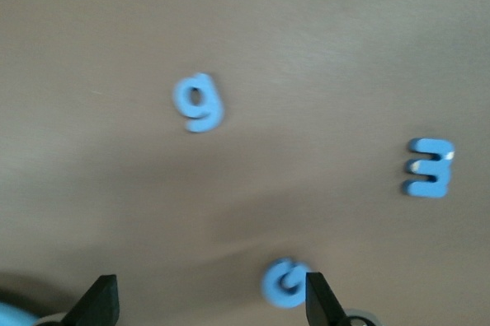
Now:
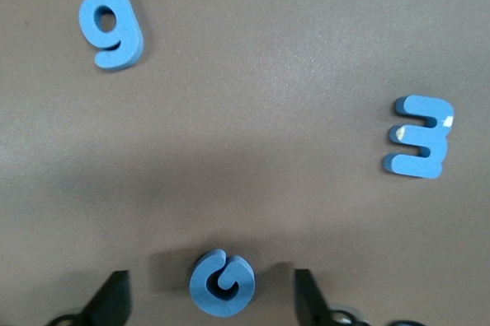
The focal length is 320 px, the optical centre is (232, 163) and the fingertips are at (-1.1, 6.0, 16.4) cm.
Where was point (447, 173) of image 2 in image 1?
[451, 192]
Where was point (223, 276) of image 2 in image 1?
[288, 278]
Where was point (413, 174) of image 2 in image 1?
[425, 195]
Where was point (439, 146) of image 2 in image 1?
[444, 174]
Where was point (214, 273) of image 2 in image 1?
[280, 276]
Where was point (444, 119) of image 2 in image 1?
[447, 154]
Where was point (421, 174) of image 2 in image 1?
[431, 194]
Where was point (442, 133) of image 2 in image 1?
[446, 164]
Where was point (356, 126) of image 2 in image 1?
[382, 161]
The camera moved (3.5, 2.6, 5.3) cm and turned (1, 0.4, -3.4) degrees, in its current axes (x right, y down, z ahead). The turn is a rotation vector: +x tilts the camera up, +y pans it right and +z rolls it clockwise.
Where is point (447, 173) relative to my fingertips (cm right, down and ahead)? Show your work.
Match in image 1: (451, 192)
Lens distortion: small
Without the rotation = (451, 192) rotated by (-1, -0.4, 3.4) degrees = (446, 210)
Disparity in y = 210 − 173 = 37 px
Pixels from centre = 210 − 163 = 47 px
Depth = (focal length × move down − pixels from centre × move ahead) ÷ disparity = (320 × 2.6 − 47 × 5.3) ÷ 37 = (832 − 249.1) ÷ 37 = 582.9 ÷ 37 = 15.8 cm
Right of the camera = (x − centre x) × depth ÷ focal length = (447 − 232) × 15.8 ÷ 320 = 10.6 cm
Down from the camera = (y − centre y) × depth ÷ focal length = (173 − 163) × 15.8 ÷ 320 = 0.5 cm
From the fingertips = (right, down, depth) − fingertips = (10.6, 0.5, 15.8) − (-1.1, 6.0, 16.4) = (11.7, -5.5, -0.6) cm
Is that point where the fingertips would close? no
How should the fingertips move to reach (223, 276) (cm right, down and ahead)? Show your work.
Match in image 1: (288, 278)
Lens distortion: small
Without the rotation = (288, 278) rotated by (-1, -0.4, 3.4) degrees = (279, 287)
Disparity in x = 279 − 223 = 56 px
Pixels from centre = 279 − 232 = 47 px
Depth = (focal length × move right − pixels from centre × move ahead) ÷ disparity = (320 × 3.5 − 47 × 5.3) ÷ 56 = (1120 − 249.1) ÷ 56 = 870.9 ÷ 56 = 15.6 cm
Right of the camera = (x − centre x) × depth ÷ focal length = (223 − 232) × 15.6 ÷ 320 = -0.4 cm
Down from the camera = (y − centre y) × depth ÷ focal length = (276 − 163) × 15.6 ÷ 320 = 5.5 cm
From the fingertips = (right, down, depth) − fingertips = (-0.4, 5.5, 15.6) − (-1.1, 6.0, 16.4) = (0.7, -0.5, -0.8) cm
Is that point where the fingertips would close? yes
